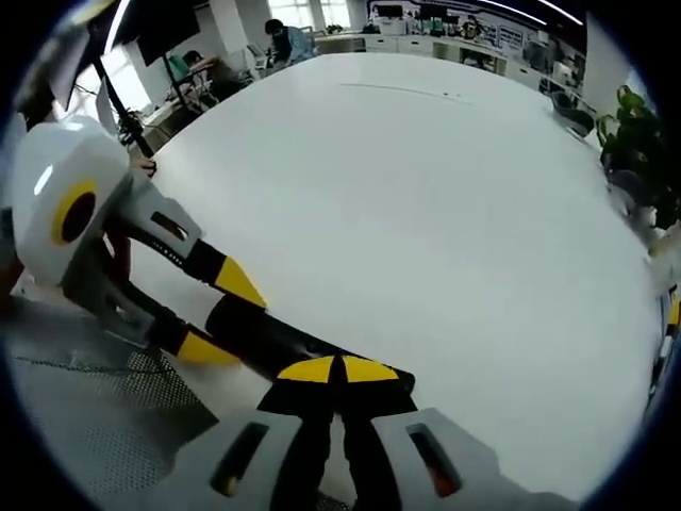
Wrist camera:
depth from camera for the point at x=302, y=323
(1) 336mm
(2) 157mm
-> 2
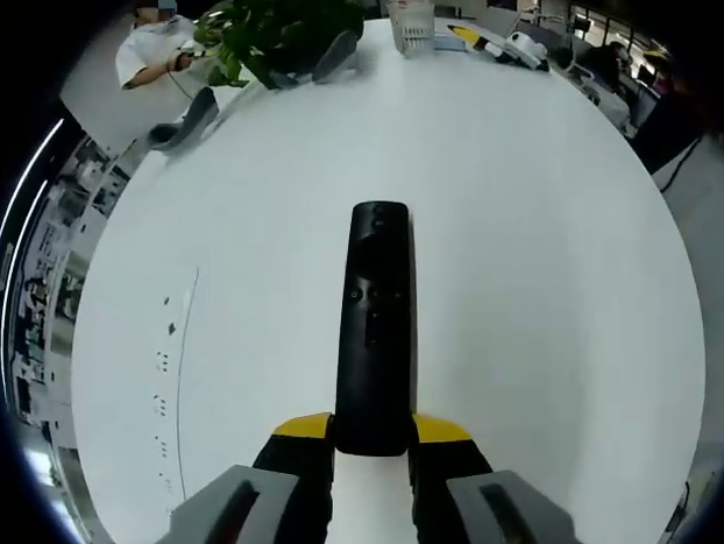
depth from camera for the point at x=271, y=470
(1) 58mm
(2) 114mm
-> 1
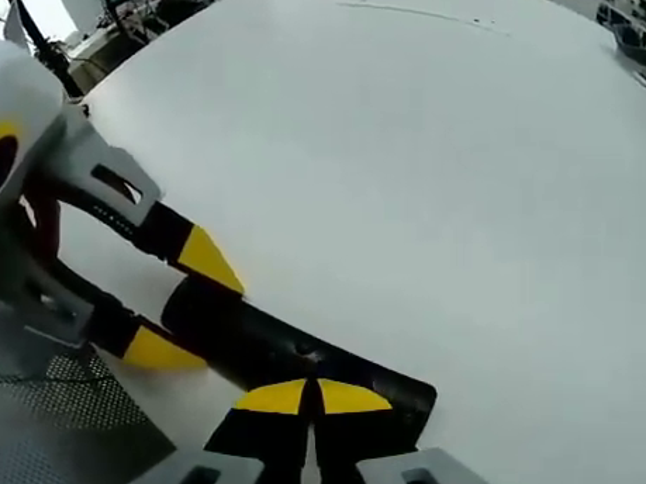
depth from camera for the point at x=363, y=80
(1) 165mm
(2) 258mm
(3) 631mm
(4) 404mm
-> 2
